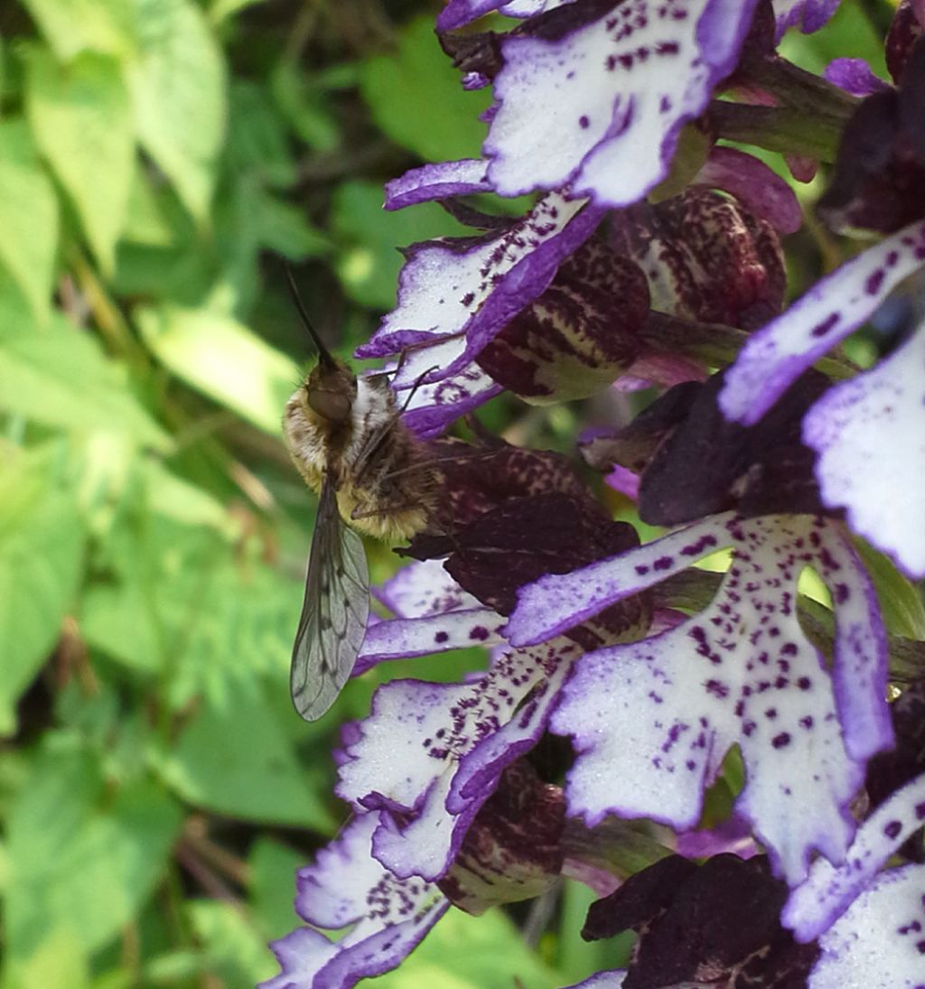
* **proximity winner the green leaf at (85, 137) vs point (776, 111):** point (776, 111)
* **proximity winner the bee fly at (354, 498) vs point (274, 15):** bee fly at (354, 498)
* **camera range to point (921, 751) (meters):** 0.081
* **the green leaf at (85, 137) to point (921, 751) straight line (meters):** 0.092
